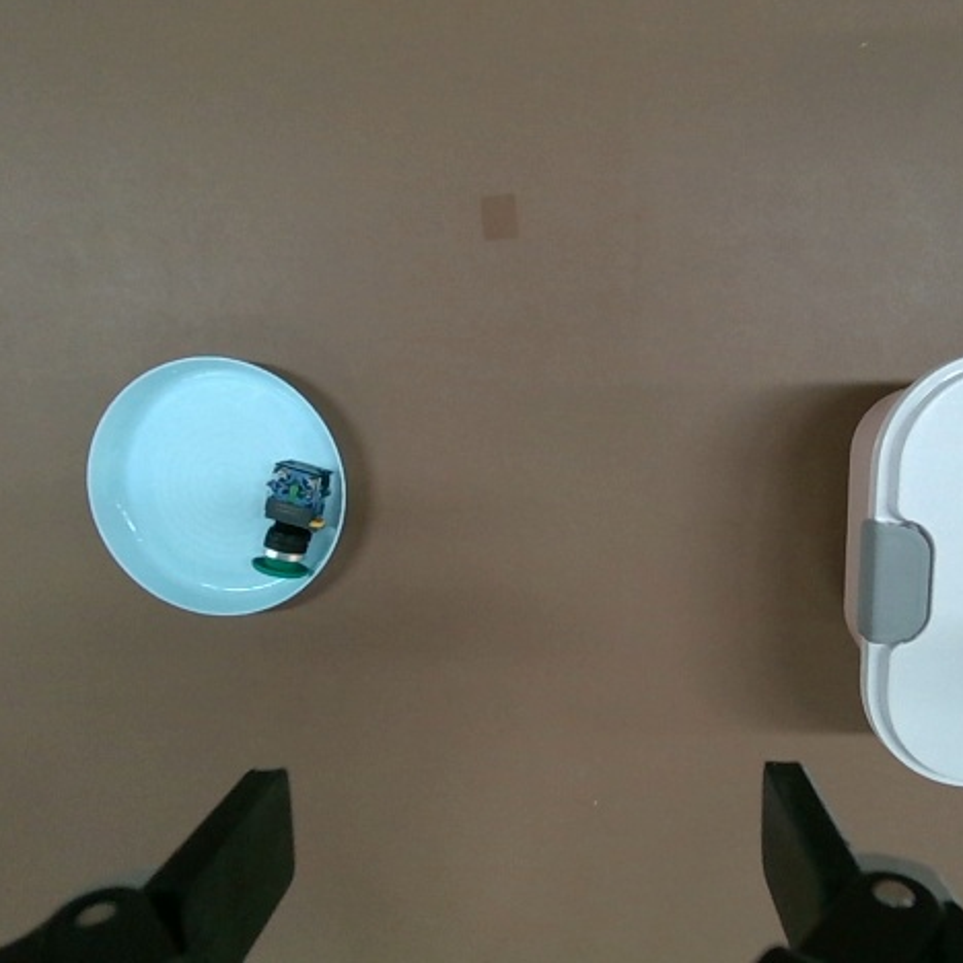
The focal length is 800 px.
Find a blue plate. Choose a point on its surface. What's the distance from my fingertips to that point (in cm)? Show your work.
Where the fingertips would meet: at (532, 779), depth ≈ 16.4 cm
Blue plate: at (165, 488), depth ≈ 57.8 cm
Ahead = object depth - fingertip depth = 57.8 - 16.4 = 41.4 cm
Right of the fingertips ≈ -29.4 cm
Down from the fingertips ≈ -5.5 cm
Straight-line distance = √(ahead² + right² + down²) = √(41.4² + (-29.4)² + (-5.5)²) = 51.1 cm
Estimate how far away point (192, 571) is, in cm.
58.7
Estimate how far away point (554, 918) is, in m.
0.619
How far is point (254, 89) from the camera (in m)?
0.537
